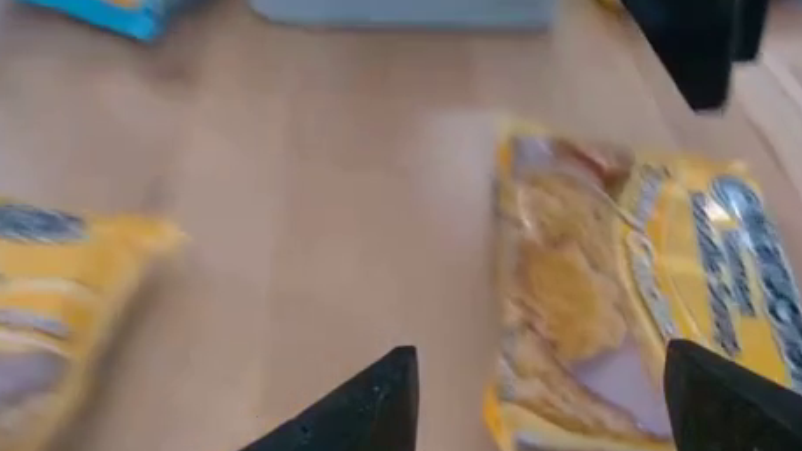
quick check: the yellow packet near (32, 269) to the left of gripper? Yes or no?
yes
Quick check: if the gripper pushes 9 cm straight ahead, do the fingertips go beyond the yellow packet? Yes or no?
yes
